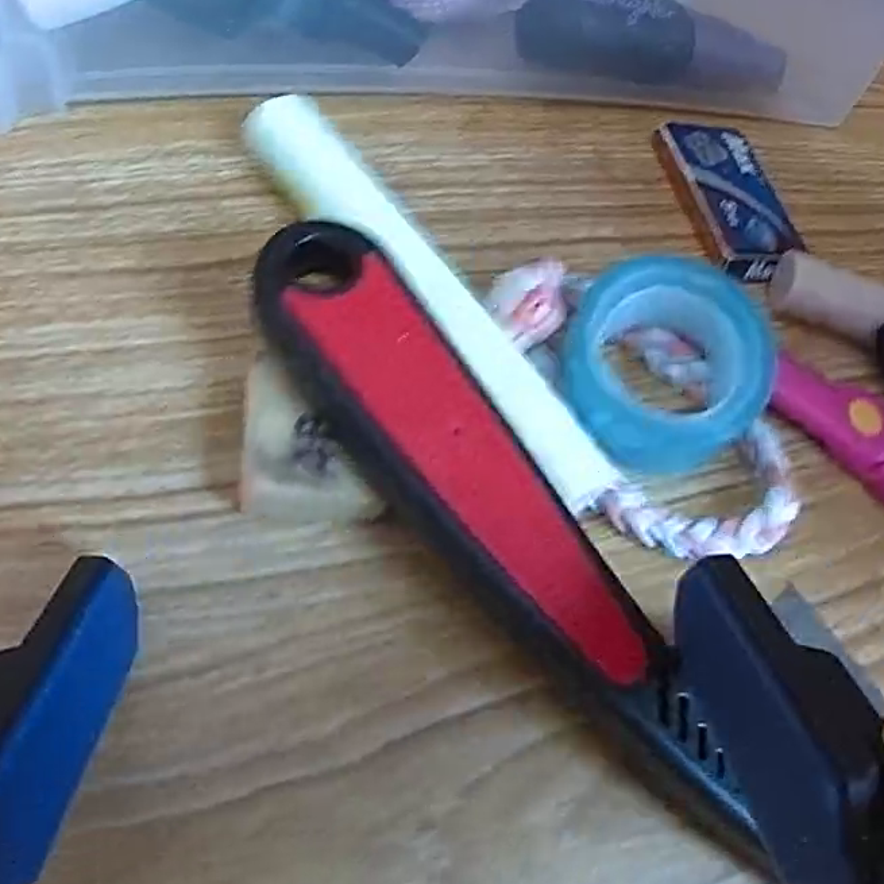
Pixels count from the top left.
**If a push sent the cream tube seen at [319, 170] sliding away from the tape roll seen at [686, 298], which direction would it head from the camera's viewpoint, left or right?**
left

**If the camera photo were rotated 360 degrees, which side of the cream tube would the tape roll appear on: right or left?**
right

